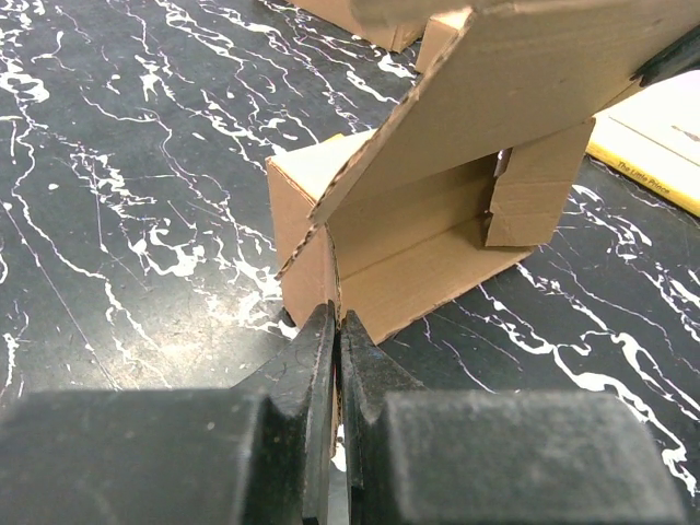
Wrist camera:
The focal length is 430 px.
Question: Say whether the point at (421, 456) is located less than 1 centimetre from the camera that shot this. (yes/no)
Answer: No

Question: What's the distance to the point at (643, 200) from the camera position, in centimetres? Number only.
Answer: 38.1

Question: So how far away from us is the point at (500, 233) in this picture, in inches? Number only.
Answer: 11.2

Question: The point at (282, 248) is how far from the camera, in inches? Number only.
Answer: 8.2

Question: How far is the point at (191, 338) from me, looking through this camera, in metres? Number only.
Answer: 0.227

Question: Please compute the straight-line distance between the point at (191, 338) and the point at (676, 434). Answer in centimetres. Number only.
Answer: 28.4

